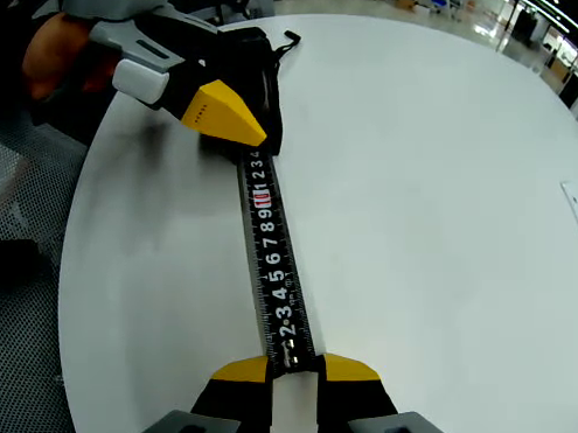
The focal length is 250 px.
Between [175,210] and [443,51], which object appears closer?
[175,210]

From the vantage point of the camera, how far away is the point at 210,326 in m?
0.13

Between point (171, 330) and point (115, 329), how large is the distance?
0.05 metres

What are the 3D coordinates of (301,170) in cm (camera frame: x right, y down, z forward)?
(0.9, -3.1, 16.5)

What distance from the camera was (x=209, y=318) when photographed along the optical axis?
128mm

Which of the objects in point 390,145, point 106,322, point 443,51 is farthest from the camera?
point 443,51

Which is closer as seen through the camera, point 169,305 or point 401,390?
point 401,390

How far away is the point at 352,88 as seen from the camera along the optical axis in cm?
20.3

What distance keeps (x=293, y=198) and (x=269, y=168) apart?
0.085ft

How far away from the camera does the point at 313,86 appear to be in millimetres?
205

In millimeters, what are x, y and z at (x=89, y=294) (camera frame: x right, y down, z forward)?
(-153, 56, 135)

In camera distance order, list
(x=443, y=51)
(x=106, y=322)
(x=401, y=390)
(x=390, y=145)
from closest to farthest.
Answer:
1. (x=401, y=390)
2. (x=106, y=322)
3. (x=390, y=145)
4. (x=443, y=51)

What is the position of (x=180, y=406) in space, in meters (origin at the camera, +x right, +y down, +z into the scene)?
(-0.067, 0.112, 0.104)

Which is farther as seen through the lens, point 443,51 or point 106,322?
point 443,51

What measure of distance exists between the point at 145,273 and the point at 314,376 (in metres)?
0.12

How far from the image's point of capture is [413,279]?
130 millimetres

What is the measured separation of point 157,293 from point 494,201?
0.26 m

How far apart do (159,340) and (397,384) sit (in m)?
0.14

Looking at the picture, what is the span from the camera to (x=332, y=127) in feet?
0.59

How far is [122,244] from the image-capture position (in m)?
0.15

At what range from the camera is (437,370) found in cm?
10.5

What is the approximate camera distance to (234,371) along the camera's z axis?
0.08 m

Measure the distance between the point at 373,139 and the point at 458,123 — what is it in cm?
10.3
